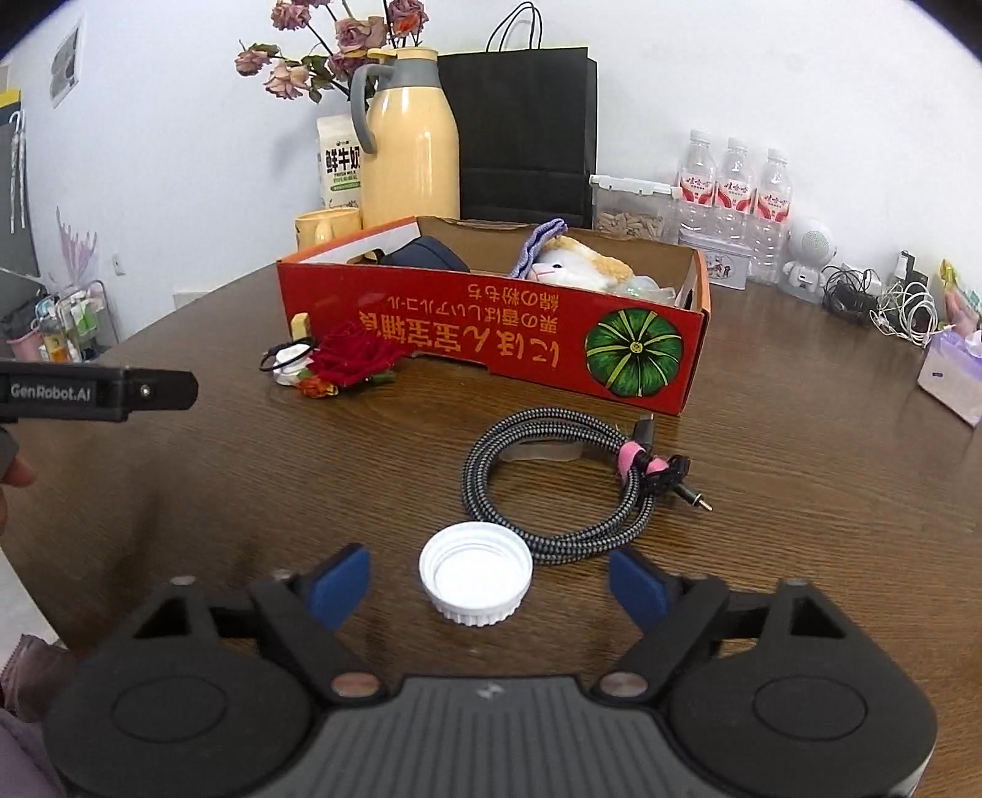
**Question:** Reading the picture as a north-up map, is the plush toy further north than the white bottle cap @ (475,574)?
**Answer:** Yes

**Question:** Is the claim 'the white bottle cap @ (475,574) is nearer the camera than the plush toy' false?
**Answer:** No

